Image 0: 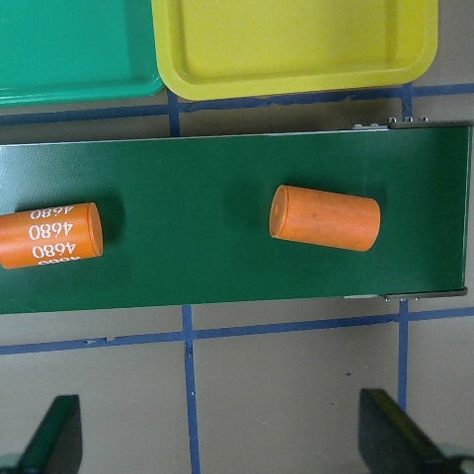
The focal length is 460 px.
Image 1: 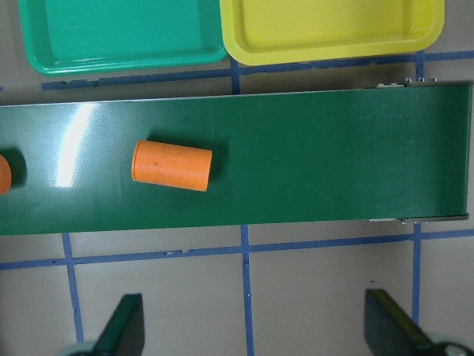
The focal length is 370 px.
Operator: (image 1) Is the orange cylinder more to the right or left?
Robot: Left
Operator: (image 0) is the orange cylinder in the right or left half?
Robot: Right
